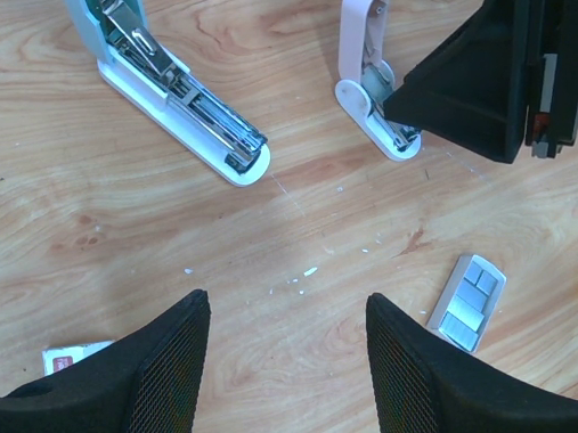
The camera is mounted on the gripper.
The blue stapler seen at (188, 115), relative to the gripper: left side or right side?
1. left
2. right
1. left
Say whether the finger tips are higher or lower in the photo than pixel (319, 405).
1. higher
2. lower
1. higher
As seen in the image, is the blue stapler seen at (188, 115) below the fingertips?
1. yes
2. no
2. no
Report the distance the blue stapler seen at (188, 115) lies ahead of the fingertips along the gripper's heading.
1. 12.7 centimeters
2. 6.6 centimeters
1. 12.7 centimeters
